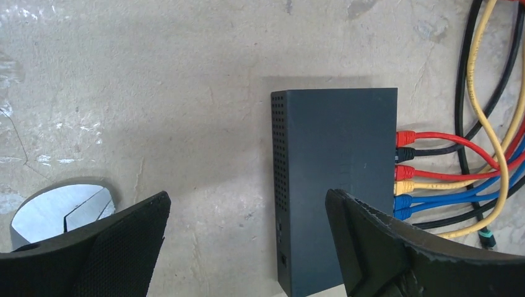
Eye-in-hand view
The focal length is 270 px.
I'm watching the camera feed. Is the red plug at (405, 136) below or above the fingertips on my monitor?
Above
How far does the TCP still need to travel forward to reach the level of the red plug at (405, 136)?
82 millimeters
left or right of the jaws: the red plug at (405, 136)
Right
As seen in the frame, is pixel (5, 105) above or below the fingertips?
Above
